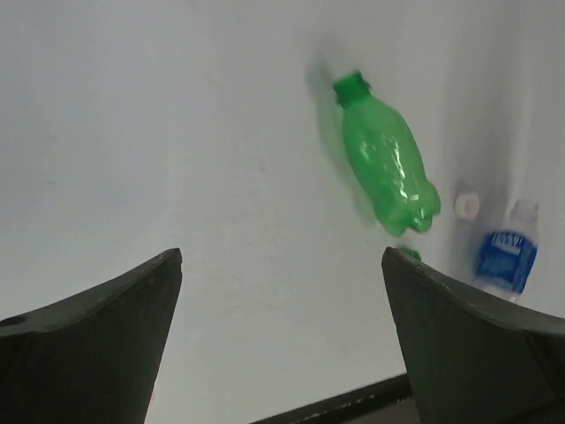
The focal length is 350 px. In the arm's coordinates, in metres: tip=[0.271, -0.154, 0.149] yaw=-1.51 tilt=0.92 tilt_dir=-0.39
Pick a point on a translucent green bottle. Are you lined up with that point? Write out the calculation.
Translucent green bottle: at (381, 149)
Where the gripper would land if it went straight down: (194, 225)
Error right in the image ~ 0.148 m
Error up in the image ~ 0.060 m
Image right, in the arm's axes = (cos(yaw), sin(yaw)) = (cos(-1.51), sin(-1.51)) = (0.061, -0.998)
Image up, in the arm's axes = (-sin(yaw), cos(yaw)) = (0.998, 0.061)
Move = error right * image right + error up * image up = 0.148 * (0.061, -0.998) + 0.060 * (0.998, 0.061) = (0.069, -0.144) m
Goal = tip + move = (0.271, -0.154) + (0.069, -0.144) = (0.340, -0.298) m
Length of the move = sqrt(0.069**2 + (-0.144)**2) = 0.160 m
Lined up (within 0.02 m)? 0.160 >= 0.02, so no
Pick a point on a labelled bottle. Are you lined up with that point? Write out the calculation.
Labelled bottle: at (508, 251)
Where the gripper would land if it went straight down: (194, 225)
Error right in the image ~ 0.374 m
Error up in the image ~ -0.052 m
Image right, in the arm's axes = (cos(yaw), sin(yaw)) = (cos(-1.51), sin(-1.51)) = (0.061, -0.998)
Image up, in the arm's axes = (-sin(yaw), cos(yaw)) = (0.998, 0.061)
Move = error right * image right + error up * image up = 0.374 * (0.061, -0.998) + (-0.052) * (0.998, 0.061) = (-0.029, -0.376) m
Goal = tip + move = (0.271, -0.154) + (-0.029, -0.376) = (0.242, -0.530) m
Length of the move = sqrt((-0.029)**2 + (-0.376)**2) = 0.377 m
Lined up (within 0.02 m)? 0.377 >= 0.02, so no
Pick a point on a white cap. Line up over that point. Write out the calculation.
White cap: at (468, 202)
Where the gripper would land if it went straight down: (194, 225)
Error right in the image ~ 0.338 m
Error up in the image ~ 0.007 m
Image right, in the arm's axes = (cos(yaw), sin(yaw)) = (cos(-1.51), sin(-1.51)) = (0.061, -0.998)
Image up, in the arm's axes = (-sin(yaw), cos(yaw)) = (0.998, 0.061)
Move = error right * image right + error up * image up = 0.338 * (0.061, -0.998) + 0.007 * (0.998, 0.061) = (0.028, -0.337) m
Goal = tip + move = (0.271, -0.154) + (0.028, -0.337) = (0.299, -0.491) m
Length of the move = sqrt(0.028**2 + (-0.337)**2) = 0.338 m
Lined up before moving (within 0.02 m)? 0.338 >= 0.02, so no
